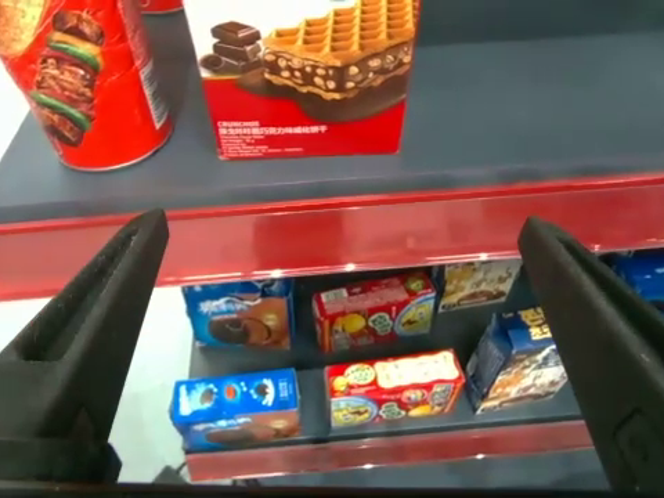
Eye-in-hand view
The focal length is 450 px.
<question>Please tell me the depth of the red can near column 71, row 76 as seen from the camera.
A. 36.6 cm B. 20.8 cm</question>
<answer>B</answer>
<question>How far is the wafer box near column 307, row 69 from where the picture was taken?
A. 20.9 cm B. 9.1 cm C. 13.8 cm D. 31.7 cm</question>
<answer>A</answer>
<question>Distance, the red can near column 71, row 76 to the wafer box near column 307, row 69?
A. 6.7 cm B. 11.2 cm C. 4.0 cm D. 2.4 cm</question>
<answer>B</answer>
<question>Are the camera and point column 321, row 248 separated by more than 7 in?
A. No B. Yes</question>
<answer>B</answer>
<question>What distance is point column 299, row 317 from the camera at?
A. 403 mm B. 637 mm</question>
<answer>B</answer>
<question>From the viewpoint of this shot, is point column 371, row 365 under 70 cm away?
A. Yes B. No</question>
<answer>A</answer>
